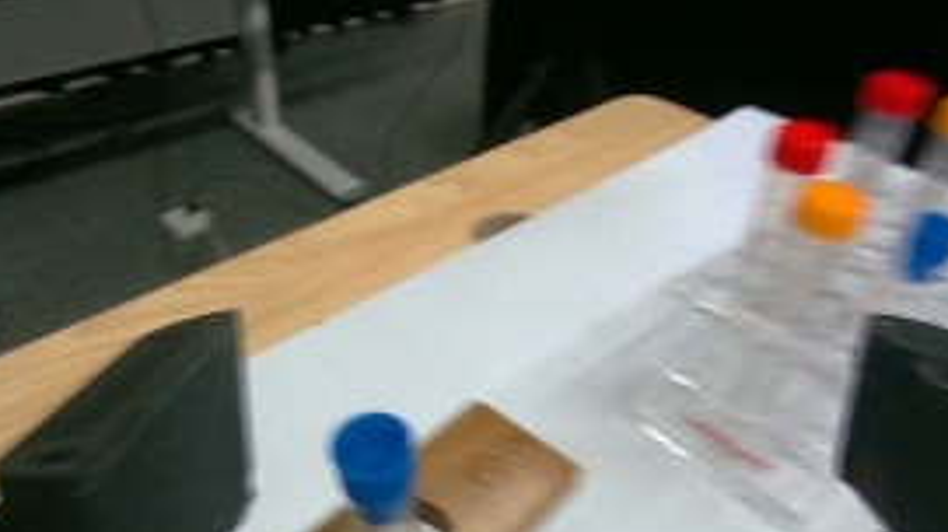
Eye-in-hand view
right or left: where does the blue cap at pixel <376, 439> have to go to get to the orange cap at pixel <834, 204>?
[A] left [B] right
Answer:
B
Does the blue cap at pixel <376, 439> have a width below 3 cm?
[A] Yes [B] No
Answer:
A
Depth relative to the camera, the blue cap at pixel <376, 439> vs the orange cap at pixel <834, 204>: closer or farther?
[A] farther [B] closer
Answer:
B
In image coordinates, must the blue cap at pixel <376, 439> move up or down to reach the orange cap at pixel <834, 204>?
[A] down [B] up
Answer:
B
